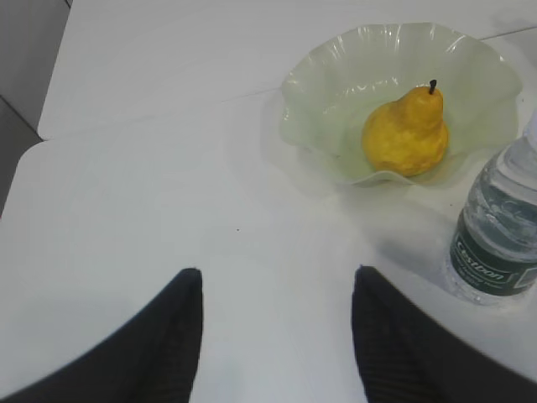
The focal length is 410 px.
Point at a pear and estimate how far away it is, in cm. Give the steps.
Pixel: (407, 135)
Opposite edges: (394, 101), (424, 172)
Span in the image = √((424 - 394)² + (172 - 101)²) = 77 px
Physical span ≈ 6.8 cm
Distance = focal length · physical span / span in the image = 410 · 6.8 / 77 = 36.2 cm
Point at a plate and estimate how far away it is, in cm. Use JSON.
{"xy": [336, 75], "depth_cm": 45.7}
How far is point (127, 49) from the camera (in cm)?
61.1
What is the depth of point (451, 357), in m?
0.075
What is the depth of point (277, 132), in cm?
45.7
